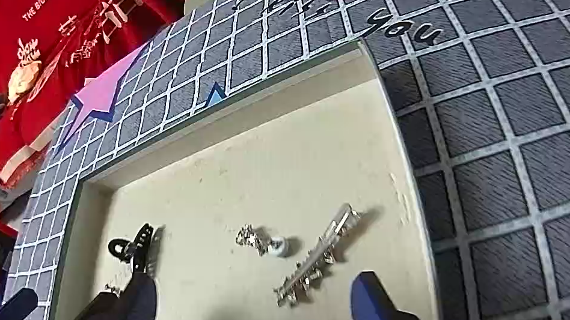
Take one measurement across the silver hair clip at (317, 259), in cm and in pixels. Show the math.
Real size ≈ 6.5 cm
Opposite edges: (280, 306), (356, 212)
Size in pixels = sqrt((356 - 280)^2 + (306 - 212)^2) = 121 px
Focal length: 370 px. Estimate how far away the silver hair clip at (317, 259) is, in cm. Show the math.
Depth = focal length * real size / size in pixels = 370 * 6.5 / 121 = 19.9 cm
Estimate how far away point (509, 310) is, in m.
0.127
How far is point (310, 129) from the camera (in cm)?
24.0
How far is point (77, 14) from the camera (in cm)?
141.0
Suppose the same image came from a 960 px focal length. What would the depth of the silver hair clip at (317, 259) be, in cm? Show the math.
Depth = focal length * real size / size in pixels = 960 * 6.5 / 121 = 51.6 cm
